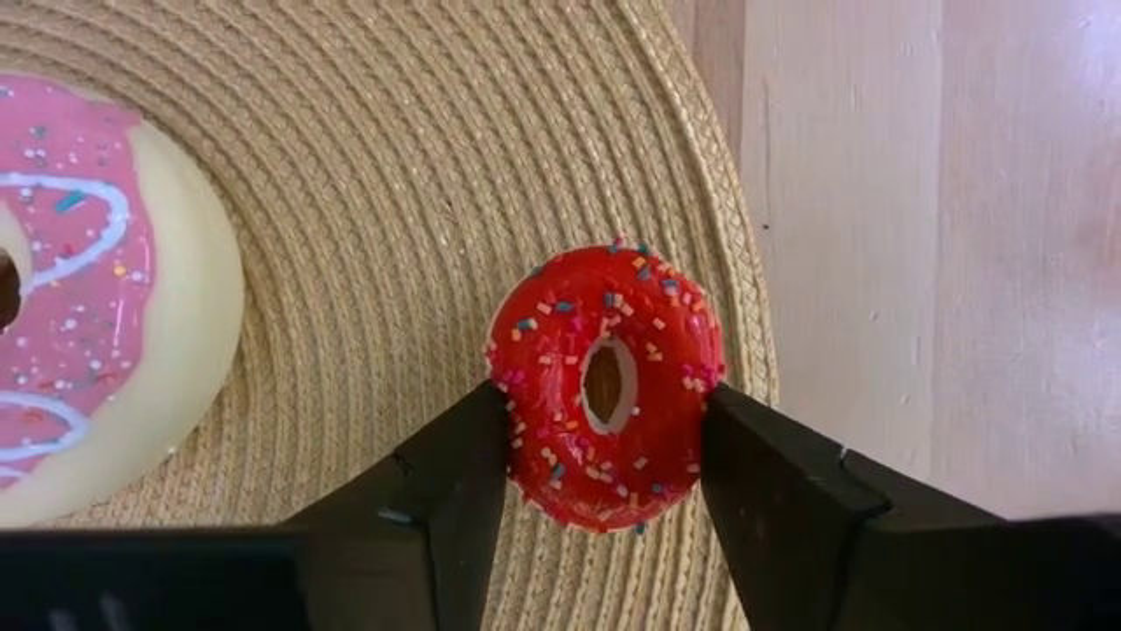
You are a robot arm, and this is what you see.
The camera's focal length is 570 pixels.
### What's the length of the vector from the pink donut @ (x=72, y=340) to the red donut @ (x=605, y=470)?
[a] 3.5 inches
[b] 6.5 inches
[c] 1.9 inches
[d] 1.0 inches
[a]

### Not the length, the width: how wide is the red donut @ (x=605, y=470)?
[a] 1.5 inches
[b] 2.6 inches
[a]

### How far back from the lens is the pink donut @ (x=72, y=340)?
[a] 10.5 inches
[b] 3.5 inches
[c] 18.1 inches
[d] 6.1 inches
[b]

